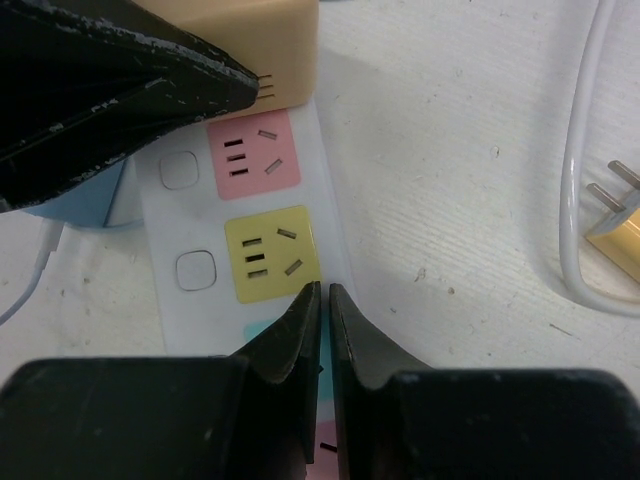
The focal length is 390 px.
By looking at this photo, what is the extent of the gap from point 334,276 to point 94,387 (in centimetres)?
12.1

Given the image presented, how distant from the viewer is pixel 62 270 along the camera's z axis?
0.20 meters

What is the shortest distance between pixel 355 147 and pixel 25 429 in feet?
0.56

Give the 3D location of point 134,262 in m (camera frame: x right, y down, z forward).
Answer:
(-0.098, 0.008, 0.199)

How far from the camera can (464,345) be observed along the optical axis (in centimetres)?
17.2

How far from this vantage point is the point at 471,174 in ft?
0.58

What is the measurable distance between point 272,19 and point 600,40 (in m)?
0.15

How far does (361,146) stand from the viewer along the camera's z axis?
0.610 ft

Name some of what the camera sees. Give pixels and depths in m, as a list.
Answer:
- strip (189, 230): 0.157 m
- yellow outlet (271, 252): 0.153 m
- plug (271, 40): 0.114 m

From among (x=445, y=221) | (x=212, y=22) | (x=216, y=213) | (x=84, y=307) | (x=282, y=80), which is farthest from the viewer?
(x=84, y=307)

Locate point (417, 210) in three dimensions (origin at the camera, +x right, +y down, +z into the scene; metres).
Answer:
(0.041, -0.016, 0.179)

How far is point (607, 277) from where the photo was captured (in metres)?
0.16

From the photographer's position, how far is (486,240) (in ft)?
0.57

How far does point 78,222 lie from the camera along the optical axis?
184mm

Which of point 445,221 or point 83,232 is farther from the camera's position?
point 83,232

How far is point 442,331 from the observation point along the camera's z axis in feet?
0.57

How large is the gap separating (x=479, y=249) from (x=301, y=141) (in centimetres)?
9.0

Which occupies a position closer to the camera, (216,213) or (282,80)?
(282,80)
